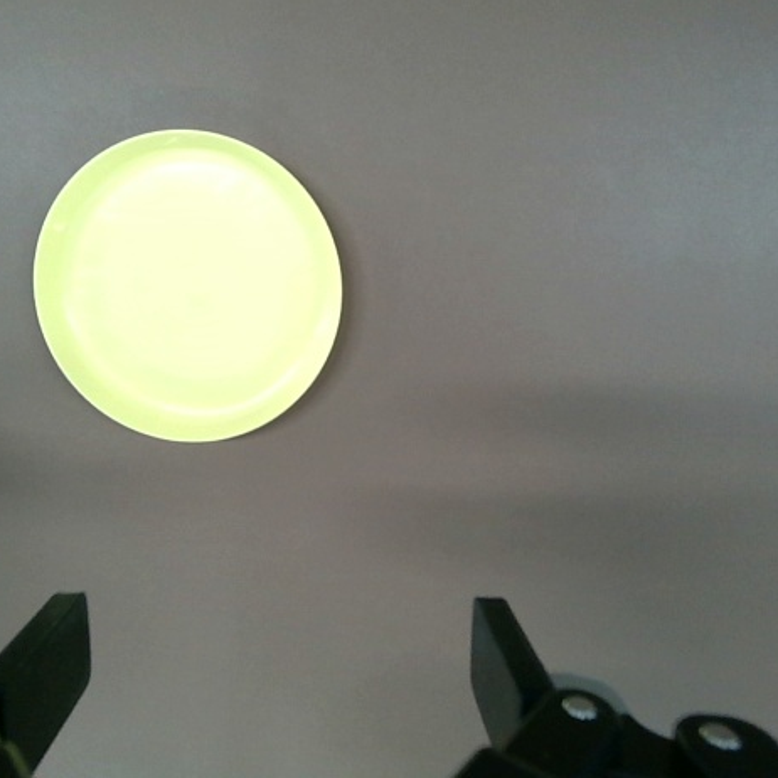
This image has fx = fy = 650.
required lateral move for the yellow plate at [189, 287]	left
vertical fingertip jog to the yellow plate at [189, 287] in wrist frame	up 8.6 centimeters
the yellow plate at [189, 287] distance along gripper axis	24.5 centimeters
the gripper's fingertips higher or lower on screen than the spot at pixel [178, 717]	higher
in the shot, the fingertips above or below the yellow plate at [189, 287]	below
